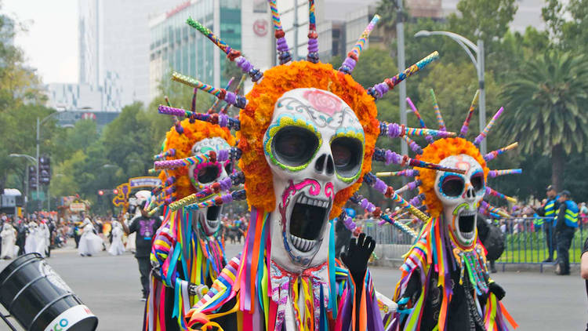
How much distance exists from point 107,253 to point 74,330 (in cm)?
3021

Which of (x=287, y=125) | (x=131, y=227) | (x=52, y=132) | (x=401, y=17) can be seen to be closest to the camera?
(x=287, y=125)

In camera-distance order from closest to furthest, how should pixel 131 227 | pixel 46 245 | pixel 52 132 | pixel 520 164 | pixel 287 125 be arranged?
pixel 287 125, pixel 131 227, pixel 46 245, pixel 520 164, pixel 52 132

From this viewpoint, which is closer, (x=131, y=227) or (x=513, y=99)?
(x=131, y=227)

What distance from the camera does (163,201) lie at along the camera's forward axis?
729cm

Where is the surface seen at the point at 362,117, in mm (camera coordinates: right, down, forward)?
(340, -239, 4645)

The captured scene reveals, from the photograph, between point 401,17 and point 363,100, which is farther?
point 401,17

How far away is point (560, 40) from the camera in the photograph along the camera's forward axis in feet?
159

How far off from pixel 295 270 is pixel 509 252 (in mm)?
14790

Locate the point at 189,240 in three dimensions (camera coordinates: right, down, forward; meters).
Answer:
(-0.82, 0.59, 7.38)

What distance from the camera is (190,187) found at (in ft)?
24.4

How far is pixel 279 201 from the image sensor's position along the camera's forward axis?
4500mm

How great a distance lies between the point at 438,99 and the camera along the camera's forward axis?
42938 mm

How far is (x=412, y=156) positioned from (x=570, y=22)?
2720 cm

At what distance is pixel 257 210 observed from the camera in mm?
4672

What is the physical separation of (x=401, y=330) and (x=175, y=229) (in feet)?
6.33

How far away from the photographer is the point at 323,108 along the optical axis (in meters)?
4.48

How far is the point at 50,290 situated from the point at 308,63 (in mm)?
1791

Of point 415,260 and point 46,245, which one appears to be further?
point 46,245

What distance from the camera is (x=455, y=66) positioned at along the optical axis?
51031 millimetres

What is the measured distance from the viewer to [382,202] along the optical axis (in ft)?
187

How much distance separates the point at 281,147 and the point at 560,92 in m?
32.1

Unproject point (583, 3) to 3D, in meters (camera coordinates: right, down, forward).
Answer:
(14.74, -8.24, 47.69)
